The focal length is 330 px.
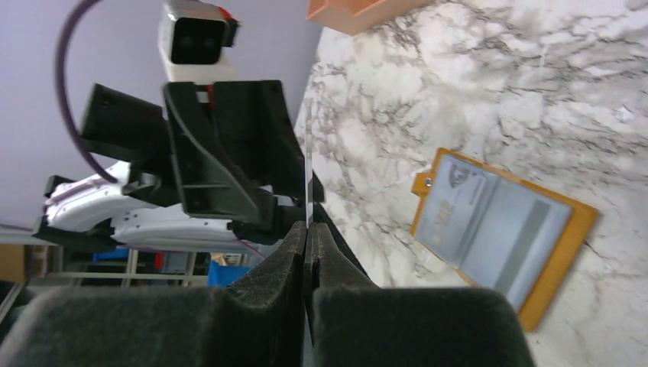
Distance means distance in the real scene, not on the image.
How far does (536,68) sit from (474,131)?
72 mm

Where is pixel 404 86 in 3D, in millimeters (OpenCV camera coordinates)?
(101, -129, 427)

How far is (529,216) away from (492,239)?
1.44 inches

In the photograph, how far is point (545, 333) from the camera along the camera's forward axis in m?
0.240

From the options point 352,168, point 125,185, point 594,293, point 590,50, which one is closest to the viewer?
point 594,293

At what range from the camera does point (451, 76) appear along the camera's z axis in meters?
0.355

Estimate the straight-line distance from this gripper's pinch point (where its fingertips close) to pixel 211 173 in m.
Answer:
0.126

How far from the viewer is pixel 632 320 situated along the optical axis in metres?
0.198

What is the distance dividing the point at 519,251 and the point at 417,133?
18.4 cm

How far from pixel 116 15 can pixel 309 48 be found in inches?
15.05

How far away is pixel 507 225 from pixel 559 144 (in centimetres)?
7.2

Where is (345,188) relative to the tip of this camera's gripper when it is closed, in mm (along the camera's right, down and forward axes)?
(38, -14, 383)

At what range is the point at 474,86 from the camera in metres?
0.326

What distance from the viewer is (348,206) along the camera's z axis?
51.8 cm

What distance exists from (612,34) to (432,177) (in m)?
0.175

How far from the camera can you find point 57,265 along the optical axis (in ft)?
7.166

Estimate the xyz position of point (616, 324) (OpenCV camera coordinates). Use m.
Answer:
(0.180, 0.086, 0.204)

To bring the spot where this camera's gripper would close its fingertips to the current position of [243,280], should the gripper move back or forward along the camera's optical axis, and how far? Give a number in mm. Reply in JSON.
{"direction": "back", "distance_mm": 69}

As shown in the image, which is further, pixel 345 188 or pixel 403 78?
pixel 345 188

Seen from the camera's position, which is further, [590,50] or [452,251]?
[452,251]

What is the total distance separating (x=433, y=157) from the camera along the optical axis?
1.198ft

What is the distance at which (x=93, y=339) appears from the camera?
1.19 inches

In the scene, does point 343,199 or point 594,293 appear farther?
point 343,199

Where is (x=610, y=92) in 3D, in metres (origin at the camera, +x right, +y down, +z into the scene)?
(0.192, -0.063, 0.222)

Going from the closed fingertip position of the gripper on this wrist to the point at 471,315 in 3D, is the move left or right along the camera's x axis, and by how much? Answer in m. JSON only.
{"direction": "right", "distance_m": 0.021}

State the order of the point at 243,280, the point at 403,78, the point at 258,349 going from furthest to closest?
the point at 403,78
the point at 243,280
the point at 258,349

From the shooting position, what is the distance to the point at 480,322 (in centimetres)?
3.2
